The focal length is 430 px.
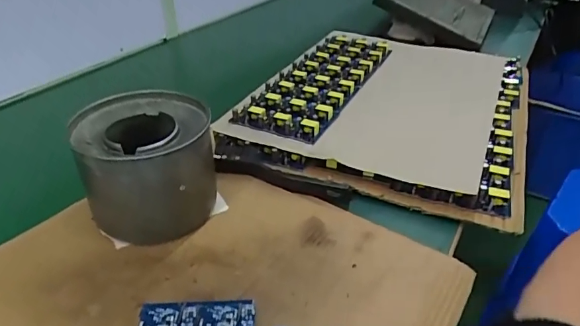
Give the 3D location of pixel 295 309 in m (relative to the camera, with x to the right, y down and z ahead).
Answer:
(0.005, 0.133, 0.391)

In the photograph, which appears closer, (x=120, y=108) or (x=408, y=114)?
(x=120, y=108)

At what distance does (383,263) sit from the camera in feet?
1.406

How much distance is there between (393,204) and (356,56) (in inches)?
15.13

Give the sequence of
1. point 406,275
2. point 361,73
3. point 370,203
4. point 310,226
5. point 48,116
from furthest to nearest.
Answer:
point 48,116 > point 361,73 > point 370,203 > point 310,226 > point 406,275

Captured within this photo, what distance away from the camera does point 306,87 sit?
2.251ft

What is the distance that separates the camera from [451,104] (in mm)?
983

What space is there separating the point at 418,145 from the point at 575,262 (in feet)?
2.650

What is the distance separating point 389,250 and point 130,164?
0.879ft

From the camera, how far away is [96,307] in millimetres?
383

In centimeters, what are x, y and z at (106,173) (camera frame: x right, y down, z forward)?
(-16.6, 0.9, 39.0)

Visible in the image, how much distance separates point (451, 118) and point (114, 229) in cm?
84.1

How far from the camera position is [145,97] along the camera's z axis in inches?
19.37

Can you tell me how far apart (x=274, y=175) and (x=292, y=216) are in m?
0.069

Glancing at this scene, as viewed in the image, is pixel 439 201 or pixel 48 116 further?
pixel 48 116

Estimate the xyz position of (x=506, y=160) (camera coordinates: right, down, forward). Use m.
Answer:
(0.280, -0.003, 0.555)

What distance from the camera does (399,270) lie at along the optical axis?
1.380 ft

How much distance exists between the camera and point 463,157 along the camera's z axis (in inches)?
46.28

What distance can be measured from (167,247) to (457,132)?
0.859 meters

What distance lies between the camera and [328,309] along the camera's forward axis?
1.276 ft

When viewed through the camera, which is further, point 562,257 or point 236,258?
point 236,258

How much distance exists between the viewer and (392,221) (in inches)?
19.71

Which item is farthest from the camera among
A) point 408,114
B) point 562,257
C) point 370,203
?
point 408,114
